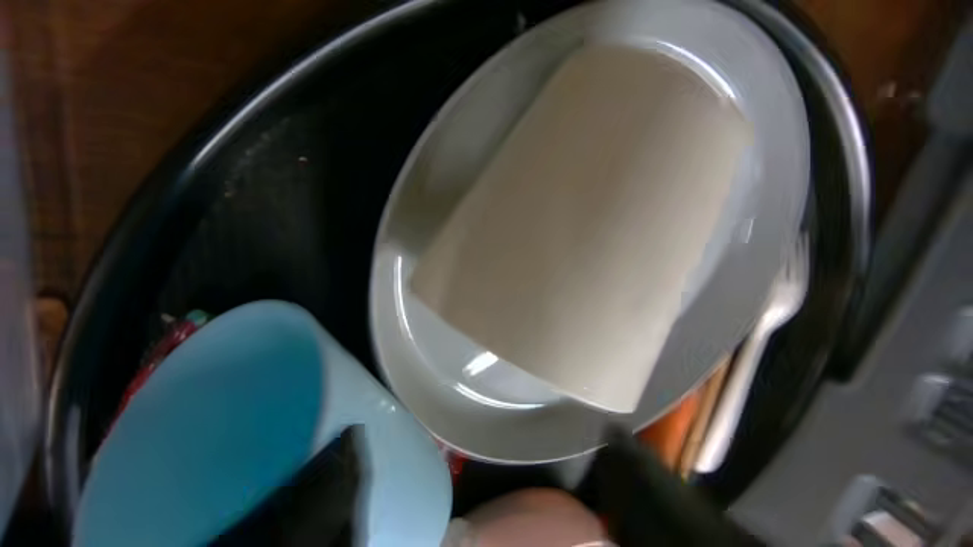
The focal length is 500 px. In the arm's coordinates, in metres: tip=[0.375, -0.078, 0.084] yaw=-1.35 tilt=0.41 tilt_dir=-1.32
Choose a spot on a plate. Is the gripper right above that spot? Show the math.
Plate: at (484, 407)
Where the gripper would land: (387, 278)
Error right in the picture: about 0.036 m
Error up in the picture: about -0.071 m
Picture right, in the arm's axes = (cos(yaw), sin(yaw)) = (cos(-1.35), sin(-1.35)) = (0.219, -0.976)
Picture up, in the arm's axes = (-sin(yaw), cos(yaw)) = (0.976, 0.219)
Move = error right * picture right + error up * picture up = 0.036 * (0.219, -0.976) + (-0.071) * (0.976, 0.219) = (-0.061, -0.051) m
New position = tip + move = (0.375, -0.078) + (-0.061, -0.051) = (0.314, -0.129) m
Length of the move = sqrt((-0.061)^2 + (-0.051)^2) = 0.080 m
Lined up (within 0.02 m)? 0.080 >= 0.02, so no
